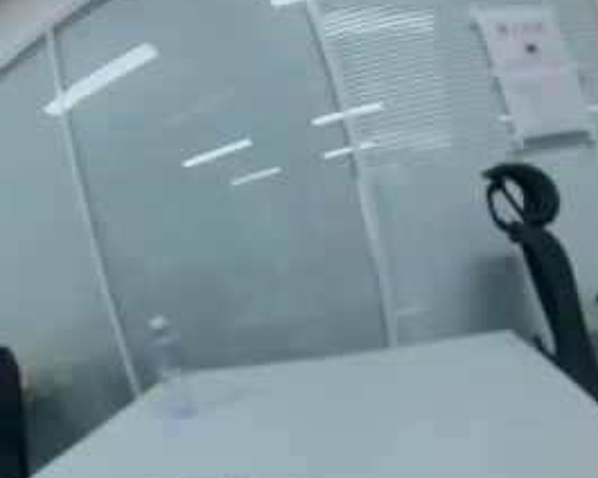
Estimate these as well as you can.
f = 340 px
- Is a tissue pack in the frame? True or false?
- False.
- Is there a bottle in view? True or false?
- True.
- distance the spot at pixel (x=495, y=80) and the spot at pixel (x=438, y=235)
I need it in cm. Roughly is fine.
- 57 centimetres.
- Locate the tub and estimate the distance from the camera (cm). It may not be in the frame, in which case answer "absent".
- absent
